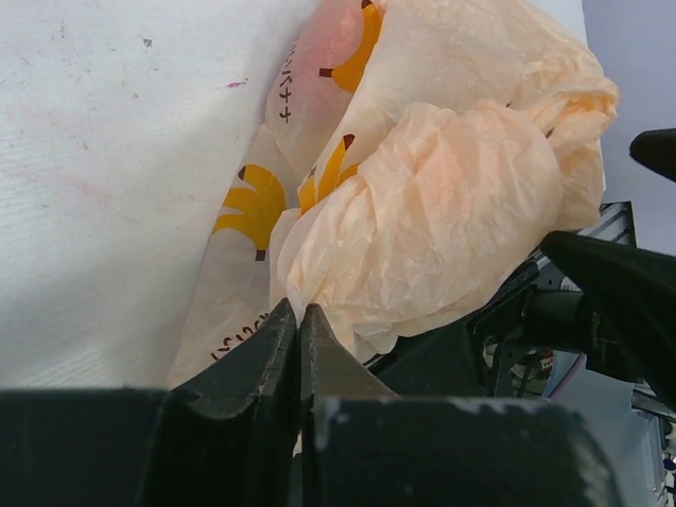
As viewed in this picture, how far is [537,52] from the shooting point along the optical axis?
289mm

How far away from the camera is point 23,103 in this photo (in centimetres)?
21.1

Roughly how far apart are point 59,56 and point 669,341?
0.29 m

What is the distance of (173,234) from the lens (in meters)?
0.26

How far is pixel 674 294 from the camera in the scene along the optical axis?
0.15 metres

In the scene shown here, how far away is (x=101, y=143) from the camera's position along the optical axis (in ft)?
0.77

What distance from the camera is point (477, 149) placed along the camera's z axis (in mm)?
160

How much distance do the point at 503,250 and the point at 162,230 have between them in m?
0.18

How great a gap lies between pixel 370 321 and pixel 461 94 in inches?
5.42

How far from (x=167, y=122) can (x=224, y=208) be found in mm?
58

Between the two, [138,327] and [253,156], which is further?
[253,156]

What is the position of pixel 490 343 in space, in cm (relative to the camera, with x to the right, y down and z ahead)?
(14.7, 8.7, 44.9)

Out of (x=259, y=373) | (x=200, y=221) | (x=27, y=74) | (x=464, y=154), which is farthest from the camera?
(x=200, y=221)

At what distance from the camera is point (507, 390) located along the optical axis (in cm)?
47.0

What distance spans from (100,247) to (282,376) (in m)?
0.19

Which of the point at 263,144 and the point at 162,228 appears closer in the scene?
the point at 162,228

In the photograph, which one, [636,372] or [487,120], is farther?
[636,372]

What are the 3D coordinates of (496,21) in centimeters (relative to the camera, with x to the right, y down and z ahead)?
(9.9, -14.5, 29.2)

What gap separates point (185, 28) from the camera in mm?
262

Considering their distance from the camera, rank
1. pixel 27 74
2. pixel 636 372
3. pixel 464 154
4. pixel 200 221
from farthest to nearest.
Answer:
pixel 636 372 → pixel 200 221 → pixel 27 74 → pixel 464 154

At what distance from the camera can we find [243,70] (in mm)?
287

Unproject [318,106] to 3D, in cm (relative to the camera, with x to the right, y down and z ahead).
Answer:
(-1.1, -7.9, 24.8)

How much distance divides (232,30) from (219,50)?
0.059ft
